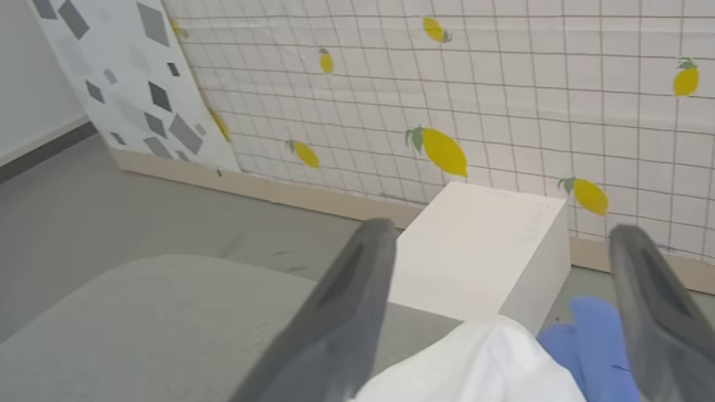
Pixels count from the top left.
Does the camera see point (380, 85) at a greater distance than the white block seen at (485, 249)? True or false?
true
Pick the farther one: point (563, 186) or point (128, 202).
point (128, 202)
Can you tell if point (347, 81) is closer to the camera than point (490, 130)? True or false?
false
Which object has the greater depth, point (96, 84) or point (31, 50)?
point (31, 50)
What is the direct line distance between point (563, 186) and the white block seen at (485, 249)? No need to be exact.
155 mm
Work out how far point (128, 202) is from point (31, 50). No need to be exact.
659 mm
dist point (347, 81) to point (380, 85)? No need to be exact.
66 mm
